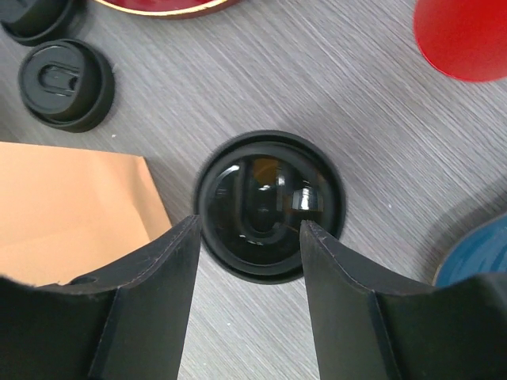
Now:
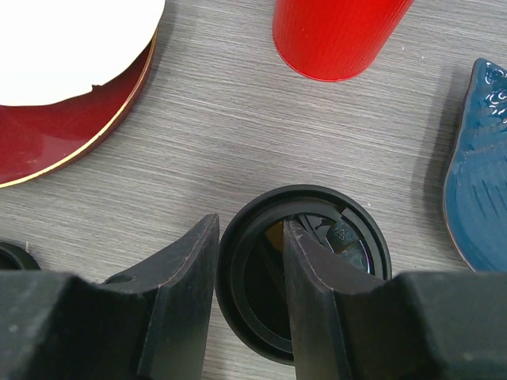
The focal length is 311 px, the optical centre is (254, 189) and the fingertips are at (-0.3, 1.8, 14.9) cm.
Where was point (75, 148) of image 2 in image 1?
[185, 6]
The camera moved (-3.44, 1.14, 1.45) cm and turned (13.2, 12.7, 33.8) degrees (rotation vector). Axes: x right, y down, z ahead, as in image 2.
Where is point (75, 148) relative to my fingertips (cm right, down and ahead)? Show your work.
In image 1: (185, 6)
Lens distortion: small
Without the rotation = (185, 6) rotated by (-13.2, -12.7, -33.8) degrees = (46, 163)
Disparity in x = 46 - 75 = -29 px
Pixels from centre = 46 - 254 = -208 px
Depth = (focal length × move right - pixels from centre × move ahead) / disparity = (311 × (-3.44) - (-208) × 1.45) / (-29) = (-1069.84 - (-301.6)) / (-29) = -768.24 / (-29) = 26.5 cm
Right of the camera = (x - centre x) × depth / focal length = (75 - 254) × 26.5 / 311 = -15.3 cm
Down from the camera = (y - centre y) × depth / focal length = (148 - 189) × 26.5 / 311 = -3.5 cm
From the fingertips = (right, down, depth) - fingertips = (-15.3, -3.5, 26.5) - (-0.3, 1.8, 14.9) = (-15.0, -5.3, 11.6) cm
Between the fingers? no
